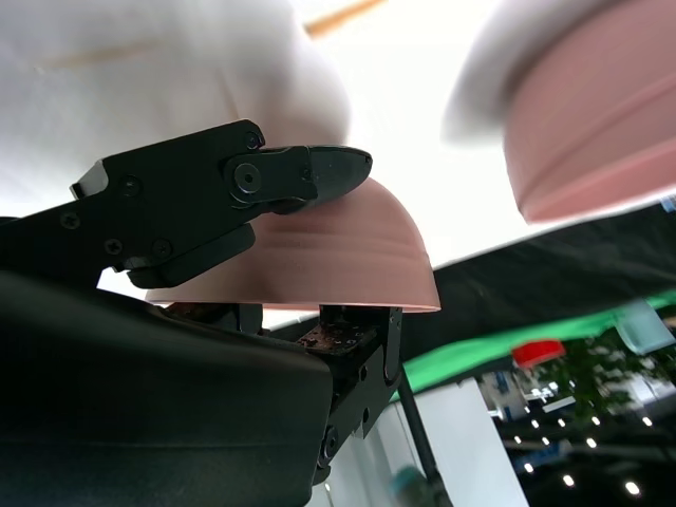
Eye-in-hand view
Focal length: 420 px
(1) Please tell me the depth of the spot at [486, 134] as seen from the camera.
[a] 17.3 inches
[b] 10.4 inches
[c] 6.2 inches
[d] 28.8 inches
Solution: [b]
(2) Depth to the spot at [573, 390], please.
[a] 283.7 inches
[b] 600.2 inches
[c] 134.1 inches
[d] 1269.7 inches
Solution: [c]
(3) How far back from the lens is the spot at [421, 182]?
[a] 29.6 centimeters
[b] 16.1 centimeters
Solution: [a]
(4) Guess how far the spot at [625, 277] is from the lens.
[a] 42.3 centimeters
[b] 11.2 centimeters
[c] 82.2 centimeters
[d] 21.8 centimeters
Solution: [c]
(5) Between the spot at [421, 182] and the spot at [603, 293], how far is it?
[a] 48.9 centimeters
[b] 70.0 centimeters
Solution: [b]
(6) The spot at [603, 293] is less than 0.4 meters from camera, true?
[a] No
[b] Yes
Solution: [a]
